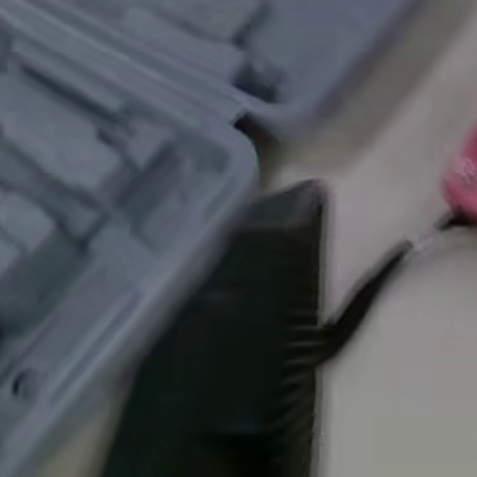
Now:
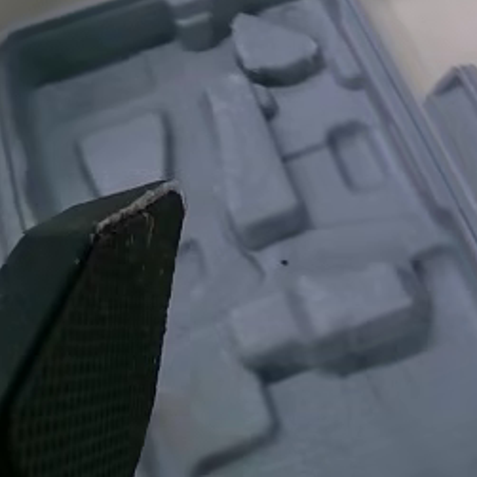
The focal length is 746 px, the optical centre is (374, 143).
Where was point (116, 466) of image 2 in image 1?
on the gripper
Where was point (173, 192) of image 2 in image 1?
on the gripper
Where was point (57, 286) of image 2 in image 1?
on the gripper
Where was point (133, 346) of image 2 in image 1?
on the gripper
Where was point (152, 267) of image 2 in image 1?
on the gripper
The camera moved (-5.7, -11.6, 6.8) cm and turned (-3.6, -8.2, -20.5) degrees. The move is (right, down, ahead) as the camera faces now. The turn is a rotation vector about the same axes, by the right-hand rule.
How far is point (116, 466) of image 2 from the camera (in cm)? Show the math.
In image 1: it moves with the camera, so can't triangulate
Estimated depth ≈ 7.6 cm
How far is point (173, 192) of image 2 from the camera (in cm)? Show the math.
In image 1: it moves with the camera, so can't triangulate
Estimated depth ≈ 10.1 cm
